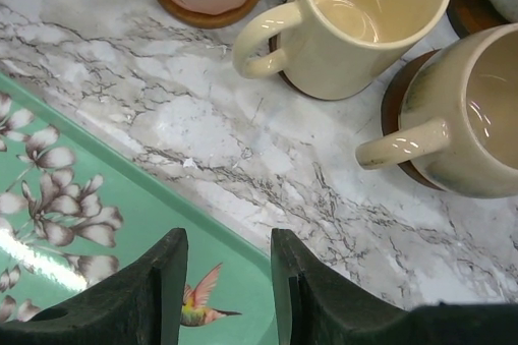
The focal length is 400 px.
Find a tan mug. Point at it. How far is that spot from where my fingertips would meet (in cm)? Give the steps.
Where the fingertips would meet: at (228, 235), depth ≈ 14.9 cm
Tan mug: at (504, 67), depth ≈ 25.3 cm
Forward = object depth - fingertip depth = 25.3 - 14.9 = 10.4 cm
Right of the fingertips ≈ 17.1 cm
Down from the fingertips ≈ -9.4 cm
Total distance = √(forward² + right² + down²) = √(10.4² + 17.1² + (-9.4)²) = 22.1 cm
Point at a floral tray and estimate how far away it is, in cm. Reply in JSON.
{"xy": [34, 210], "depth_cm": 28.3}
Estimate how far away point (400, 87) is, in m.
0.30
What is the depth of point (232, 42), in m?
0.30
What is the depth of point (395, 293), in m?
0.30
